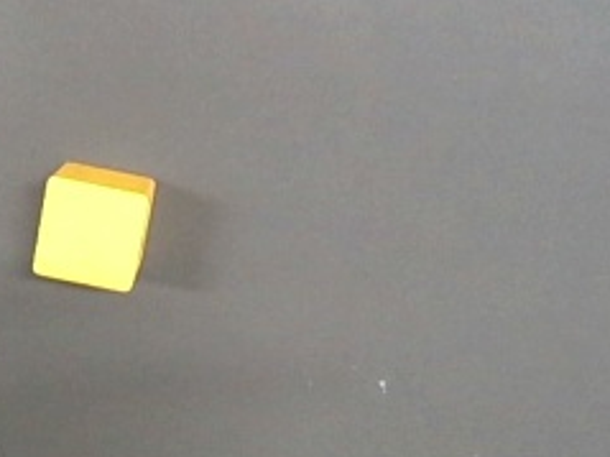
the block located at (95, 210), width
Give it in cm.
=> about 5.1 cm
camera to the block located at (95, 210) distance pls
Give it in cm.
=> about 47.9 cm
